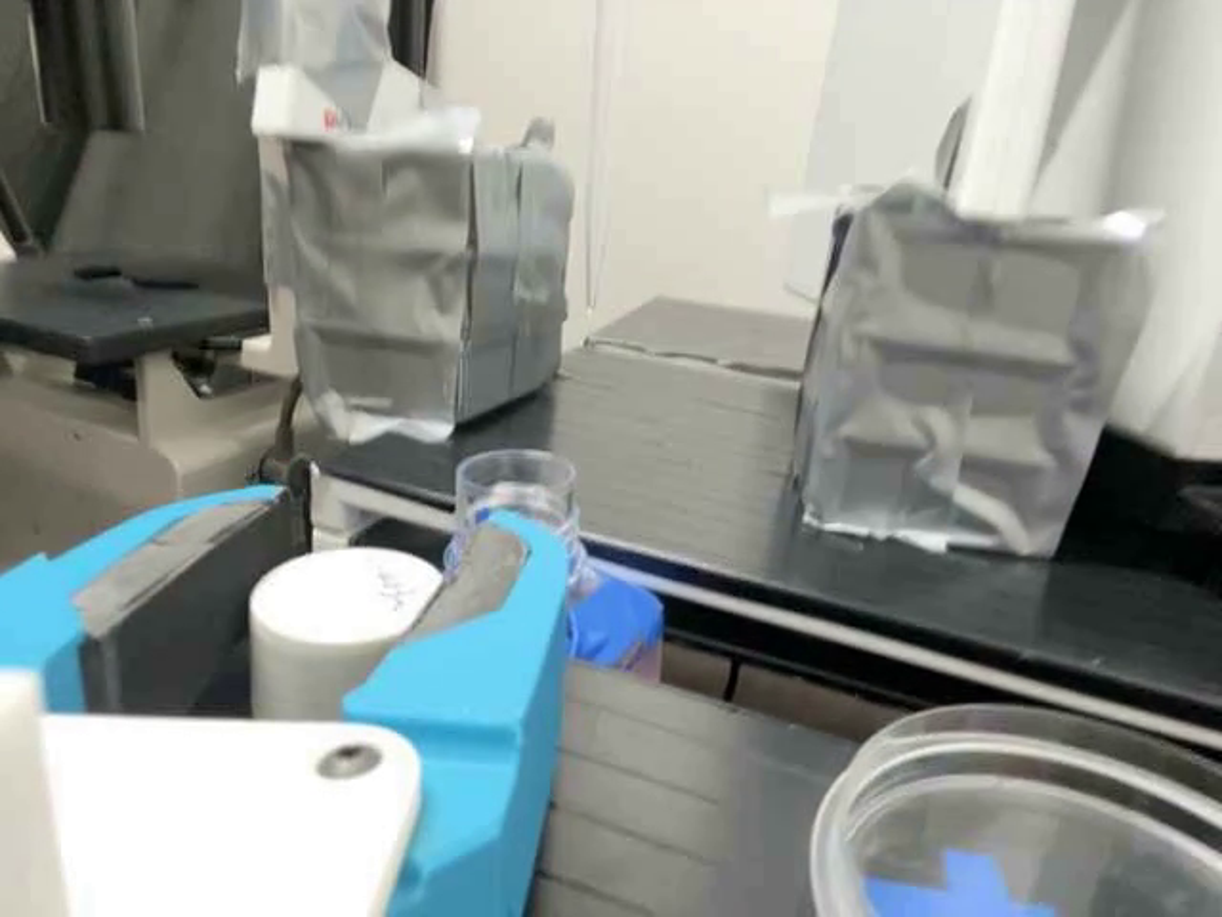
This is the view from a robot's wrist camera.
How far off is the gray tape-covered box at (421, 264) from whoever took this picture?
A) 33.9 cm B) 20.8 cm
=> A
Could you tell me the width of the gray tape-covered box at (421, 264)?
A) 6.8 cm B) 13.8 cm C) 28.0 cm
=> B
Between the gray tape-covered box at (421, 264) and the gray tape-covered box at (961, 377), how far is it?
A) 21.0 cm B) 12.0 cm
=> A
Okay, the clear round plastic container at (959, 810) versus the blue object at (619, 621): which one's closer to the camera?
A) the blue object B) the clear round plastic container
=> B
